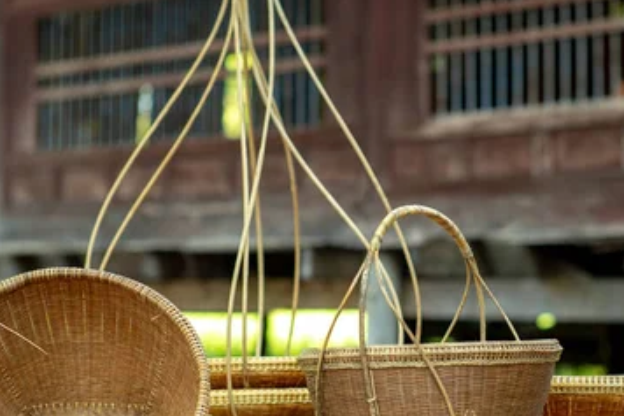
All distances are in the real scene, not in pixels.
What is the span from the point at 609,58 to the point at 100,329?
213 inches

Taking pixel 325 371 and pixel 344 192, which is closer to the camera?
pixel 325 371

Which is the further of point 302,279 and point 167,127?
point 167,127

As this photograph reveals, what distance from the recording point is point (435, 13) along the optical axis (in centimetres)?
761

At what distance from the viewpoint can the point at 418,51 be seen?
770cm

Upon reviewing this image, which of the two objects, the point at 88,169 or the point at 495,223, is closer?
the point at 495,223

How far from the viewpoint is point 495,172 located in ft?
24.1

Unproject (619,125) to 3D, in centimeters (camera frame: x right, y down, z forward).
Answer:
(166, -44, 698)

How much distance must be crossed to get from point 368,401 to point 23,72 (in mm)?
7119

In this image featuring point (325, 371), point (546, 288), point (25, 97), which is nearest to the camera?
point (325, 371)

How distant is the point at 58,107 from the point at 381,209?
2.79 m

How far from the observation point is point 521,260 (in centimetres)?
632

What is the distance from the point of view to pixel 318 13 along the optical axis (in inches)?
320

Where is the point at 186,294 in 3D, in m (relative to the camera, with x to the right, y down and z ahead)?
(-0.76, 0.52, 7.82)

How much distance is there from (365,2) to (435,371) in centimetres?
551

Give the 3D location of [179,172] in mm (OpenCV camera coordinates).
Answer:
(-873, -231, 8538)

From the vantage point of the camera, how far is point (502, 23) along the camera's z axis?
7.38 metres

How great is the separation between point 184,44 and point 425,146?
192 cm

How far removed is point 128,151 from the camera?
8.69 meters

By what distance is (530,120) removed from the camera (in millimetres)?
7216

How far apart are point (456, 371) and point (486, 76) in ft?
16.2

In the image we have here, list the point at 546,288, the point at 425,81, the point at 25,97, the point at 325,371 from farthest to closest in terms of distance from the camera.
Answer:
the point at 25,97 > the point at 425,81 > the point at 546,288 > the point at 325,371

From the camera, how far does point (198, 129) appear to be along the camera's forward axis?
8.56 m
